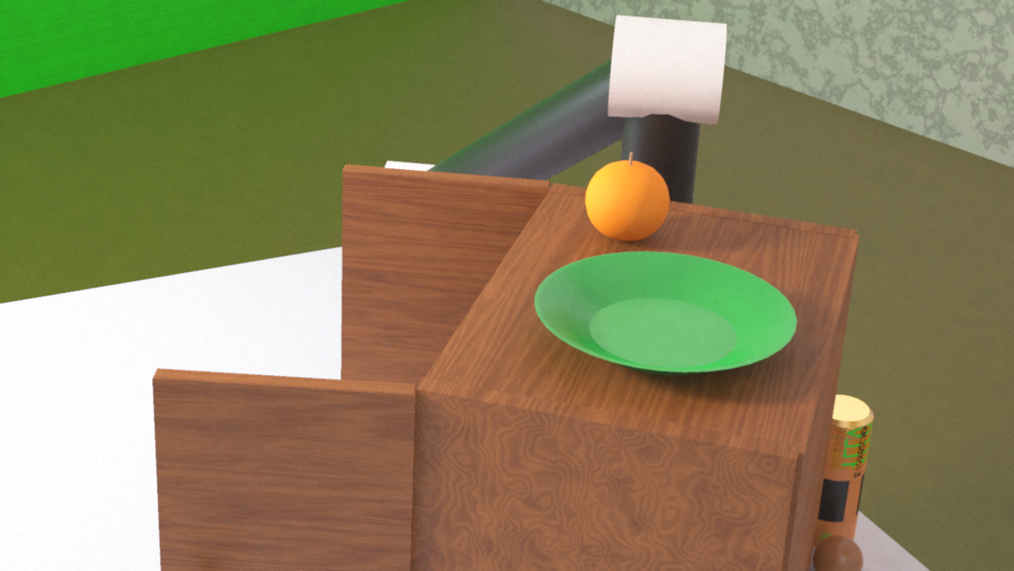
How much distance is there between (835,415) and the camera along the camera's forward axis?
5.094ft

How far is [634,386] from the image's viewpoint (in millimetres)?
1214

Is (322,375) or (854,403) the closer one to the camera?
(854,403)

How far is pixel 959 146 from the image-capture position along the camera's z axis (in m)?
4.464

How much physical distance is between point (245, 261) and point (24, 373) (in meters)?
1.898

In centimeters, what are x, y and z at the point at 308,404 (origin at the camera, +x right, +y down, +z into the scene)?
(-13.1, 7.8, 119.7)

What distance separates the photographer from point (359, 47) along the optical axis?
4.918 m

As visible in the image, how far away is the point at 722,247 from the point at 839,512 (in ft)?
1.002

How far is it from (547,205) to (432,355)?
197 millimetres

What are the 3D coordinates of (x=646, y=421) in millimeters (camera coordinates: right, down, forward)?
(90, 88, 1172)

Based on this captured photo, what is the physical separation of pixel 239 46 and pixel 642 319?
3740 millimetres

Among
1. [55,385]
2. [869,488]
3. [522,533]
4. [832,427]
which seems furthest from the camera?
[869,488]

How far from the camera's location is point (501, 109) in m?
4.552

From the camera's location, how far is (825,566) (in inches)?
60.63

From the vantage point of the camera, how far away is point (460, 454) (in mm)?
1208

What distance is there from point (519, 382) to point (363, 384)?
10.4 centimetres

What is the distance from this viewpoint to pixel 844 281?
1373 mm

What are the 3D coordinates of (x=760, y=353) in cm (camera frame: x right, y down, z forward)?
(17.1, 4.6, 122.5)

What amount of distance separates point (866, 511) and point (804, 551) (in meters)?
1.627

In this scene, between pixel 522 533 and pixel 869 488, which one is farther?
pixel 869 488

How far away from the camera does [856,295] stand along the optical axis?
3706mm

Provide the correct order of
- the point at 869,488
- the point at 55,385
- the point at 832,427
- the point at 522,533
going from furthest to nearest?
the point at 869,488 → the point at 55,385 → the point at 832,427 → the point at 522,533

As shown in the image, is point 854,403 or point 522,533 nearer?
point 522,533
